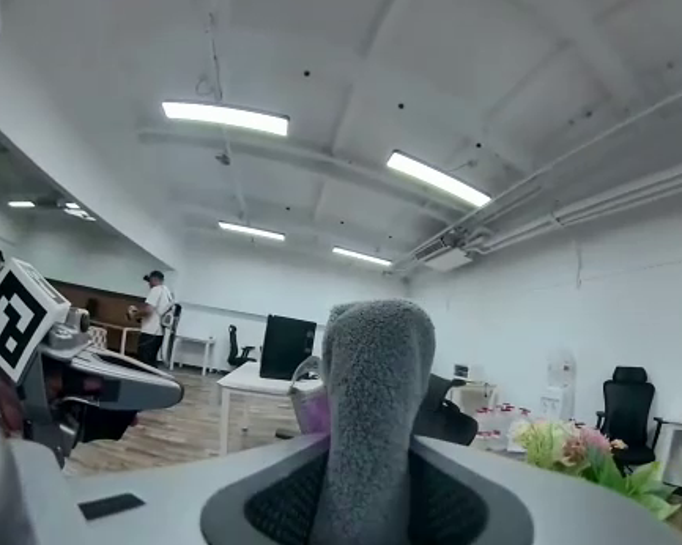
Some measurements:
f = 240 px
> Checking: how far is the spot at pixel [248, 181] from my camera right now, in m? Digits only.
3.925
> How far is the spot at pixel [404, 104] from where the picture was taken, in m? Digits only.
2.433
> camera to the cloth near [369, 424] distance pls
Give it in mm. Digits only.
72
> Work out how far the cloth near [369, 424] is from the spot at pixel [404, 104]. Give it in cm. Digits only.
314.3
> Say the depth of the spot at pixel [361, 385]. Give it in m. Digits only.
0.079
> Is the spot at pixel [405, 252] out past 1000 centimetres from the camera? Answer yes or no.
No
